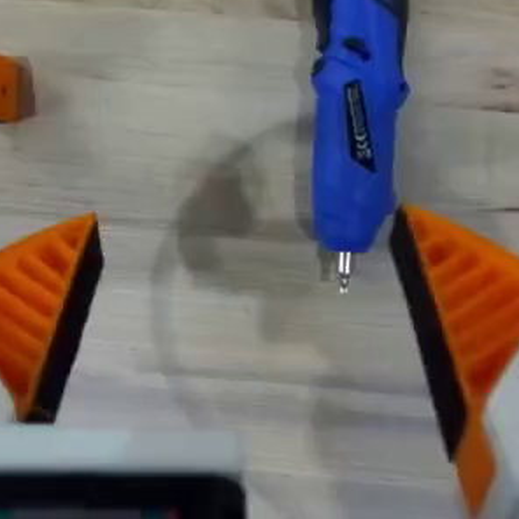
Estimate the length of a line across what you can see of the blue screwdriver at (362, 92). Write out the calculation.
Physical size ≈ 5.2 cm
Endpoints: (316, 92), (407, 92)
Size in the image = 407 - 316 = 91 px
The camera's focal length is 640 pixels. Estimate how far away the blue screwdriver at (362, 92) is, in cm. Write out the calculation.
Distance from the camera = focal length * physical size / size in the image = 640 * 5.2 / 91 = 36.6 cm
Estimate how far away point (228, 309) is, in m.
0.405
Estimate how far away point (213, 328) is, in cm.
40.6
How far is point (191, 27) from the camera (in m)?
0.400
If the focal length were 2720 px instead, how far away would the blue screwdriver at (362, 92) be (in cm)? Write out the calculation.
Distance from the camera = focal length * physical size / size in the image = 2720 * 5.2 / 91 = 155.4 cm
